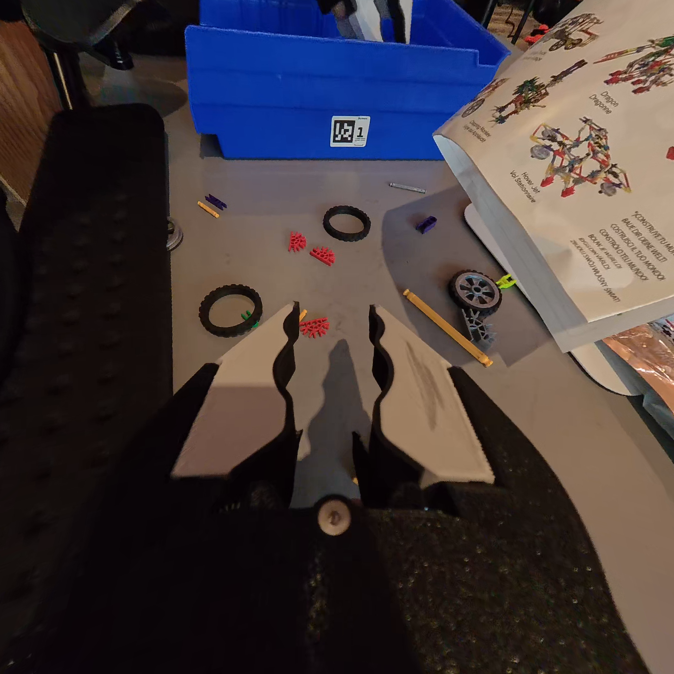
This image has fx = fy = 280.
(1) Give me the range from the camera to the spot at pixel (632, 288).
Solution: 0.105 m
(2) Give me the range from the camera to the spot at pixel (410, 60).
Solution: 0.250 m
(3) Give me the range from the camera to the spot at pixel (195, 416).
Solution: 0.075 m
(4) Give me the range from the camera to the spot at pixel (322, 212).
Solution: 0.281 m
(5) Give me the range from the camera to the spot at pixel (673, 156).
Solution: 0.110 m
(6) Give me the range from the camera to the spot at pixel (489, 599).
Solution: 0.042 m
